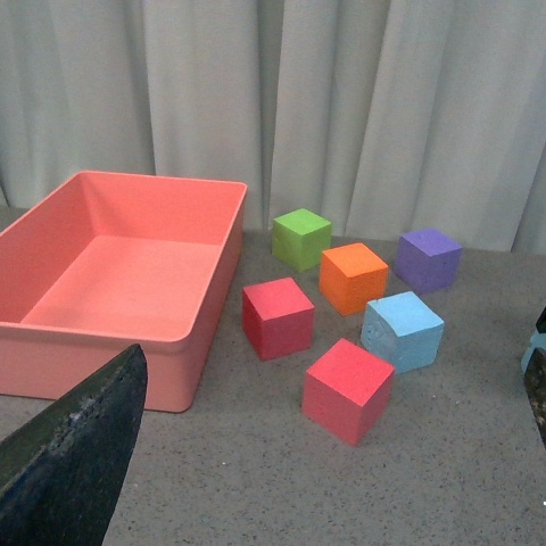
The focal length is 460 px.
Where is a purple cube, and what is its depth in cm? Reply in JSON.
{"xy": [429, 256], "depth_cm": 57.7}
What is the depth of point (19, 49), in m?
0.632
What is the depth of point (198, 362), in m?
0.430
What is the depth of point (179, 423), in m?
0.411
